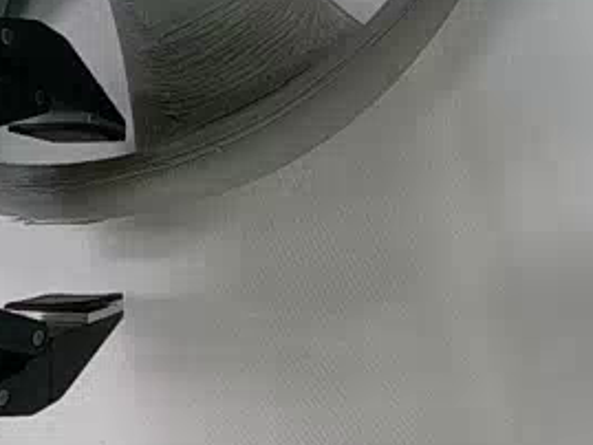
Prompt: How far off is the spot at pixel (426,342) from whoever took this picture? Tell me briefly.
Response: 0.172 m.

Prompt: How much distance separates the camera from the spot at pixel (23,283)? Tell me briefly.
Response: Looks like 0.190 m.

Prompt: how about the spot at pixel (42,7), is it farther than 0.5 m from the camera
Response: No.

